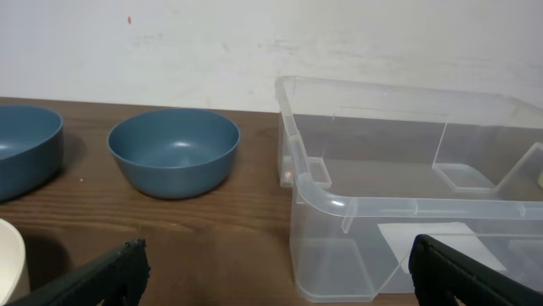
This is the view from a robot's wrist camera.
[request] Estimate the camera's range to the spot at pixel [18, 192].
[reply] It's about 315 mm away.
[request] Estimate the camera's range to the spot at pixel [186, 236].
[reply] It's about 298 mm away.
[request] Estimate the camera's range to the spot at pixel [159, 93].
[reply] It's about 578 mm away.
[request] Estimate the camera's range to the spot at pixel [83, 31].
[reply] It's about 508 mm away.
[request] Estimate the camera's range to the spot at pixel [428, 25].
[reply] It's about 526 mm away.
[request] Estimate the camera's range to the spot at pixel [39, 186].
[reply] It's about 342 mm away.
